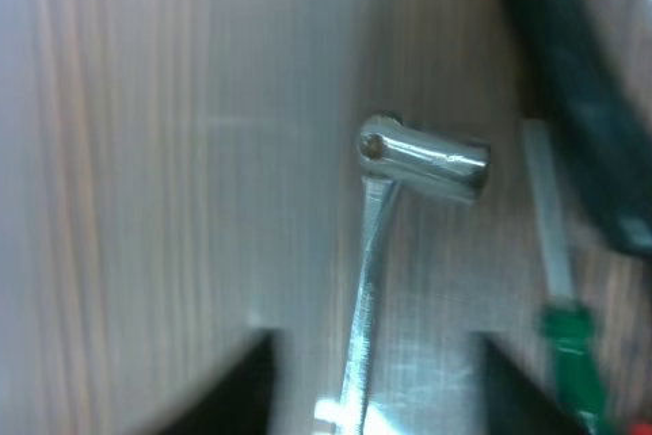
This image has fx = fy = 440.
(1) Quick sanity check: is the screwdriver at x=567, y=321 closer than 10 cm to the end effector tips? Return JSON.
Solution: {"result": true}
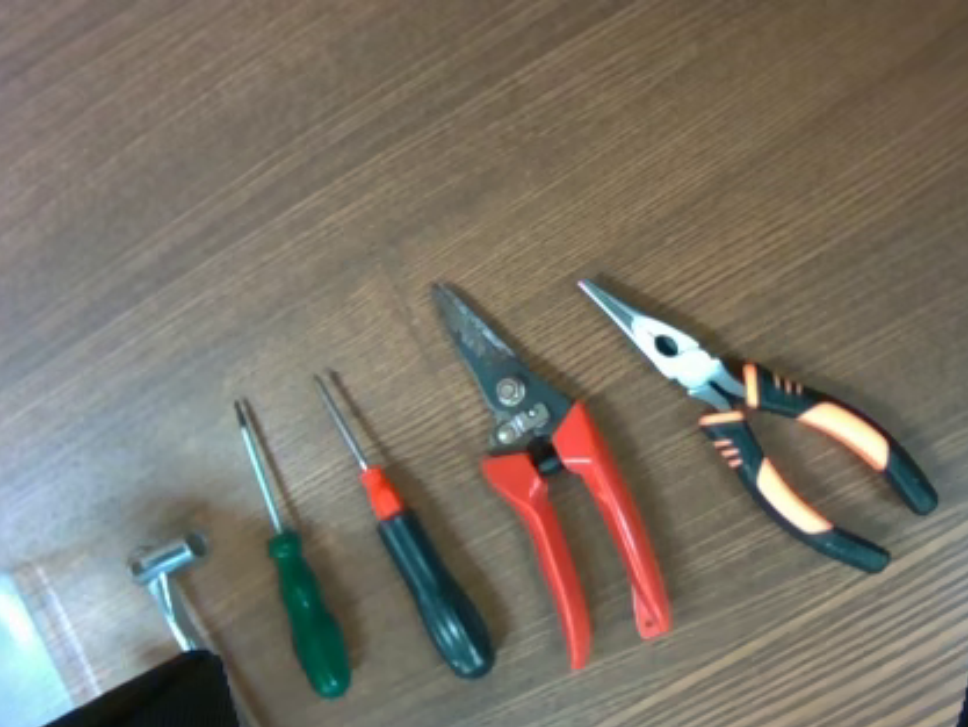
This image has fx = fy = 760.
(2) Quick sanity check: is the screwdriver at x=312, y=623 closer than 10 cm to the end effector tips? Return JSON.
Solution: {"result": false}
